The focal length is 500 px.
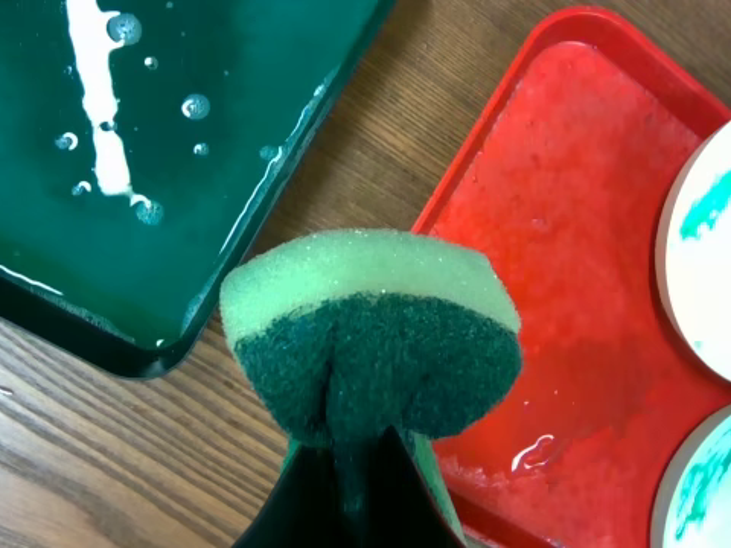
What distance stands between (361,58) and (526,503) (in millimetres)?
273

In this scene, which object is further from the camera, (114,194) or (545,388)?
(545,388)

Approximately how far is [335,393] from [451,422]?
1.02 inches

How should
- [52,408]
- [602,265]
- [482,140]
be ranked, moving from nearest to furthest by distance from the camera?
[52,408], [482,140], [602,265]

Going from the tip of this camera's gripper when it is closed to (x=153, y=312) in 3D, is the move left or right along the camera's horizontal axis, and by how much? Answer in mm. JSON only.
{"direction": "left", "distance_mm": 104}

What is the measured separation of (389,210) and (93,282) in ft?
0.514

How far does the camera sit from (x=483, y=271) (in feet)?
0.294

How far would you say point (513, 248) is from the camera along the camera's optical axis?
0.954 ft

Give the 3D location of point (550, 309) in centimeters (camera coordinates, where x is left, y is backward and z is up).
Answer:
(-11.0, -29.7, -2.1)

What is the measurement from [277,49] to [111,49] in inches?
3.21

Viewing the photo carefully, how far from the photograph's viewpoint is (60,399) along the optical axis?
242mm

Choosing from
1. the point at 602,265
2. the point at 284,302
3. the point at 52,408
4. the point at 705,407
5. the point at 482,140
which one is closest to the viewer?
the point at 284,302

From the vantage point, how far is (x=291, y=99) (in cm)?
25.9

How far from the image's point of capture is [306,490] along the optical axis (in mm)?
67

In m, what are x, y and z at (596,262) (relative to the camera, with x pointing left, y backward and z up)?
(-0.140, -0.303, 0.007)

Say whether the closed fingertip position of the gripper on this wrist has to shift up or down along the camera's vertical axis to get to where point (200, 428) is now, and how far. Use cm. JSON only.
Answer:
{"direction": "down", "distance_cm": 4.7}

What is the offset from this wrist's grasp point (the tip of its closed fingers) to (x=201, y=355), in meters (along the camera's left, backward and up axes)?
(0.082, -0.162, -0.009)

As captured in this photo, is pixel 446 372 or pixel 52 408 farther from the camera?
pixel 52 408

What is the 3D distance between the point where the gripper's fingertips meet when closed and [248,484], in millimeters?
196

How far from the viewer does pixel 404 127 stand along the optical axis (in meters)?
0.277

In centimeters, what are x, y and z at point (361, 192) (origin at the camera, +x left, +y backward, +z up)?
(0.2, -27.3, 4.5)

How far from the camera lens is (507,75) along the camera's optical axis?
10.72 inches

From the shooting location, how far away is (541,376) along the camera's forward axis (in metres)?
0.298

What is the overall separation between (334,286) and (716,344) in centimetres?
33.9

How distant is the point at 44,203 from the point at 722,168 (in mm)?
378

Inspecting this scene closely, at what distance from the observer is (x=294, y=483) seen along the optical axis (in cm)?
6.9

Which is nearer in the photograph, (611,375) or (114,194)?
(114,194)
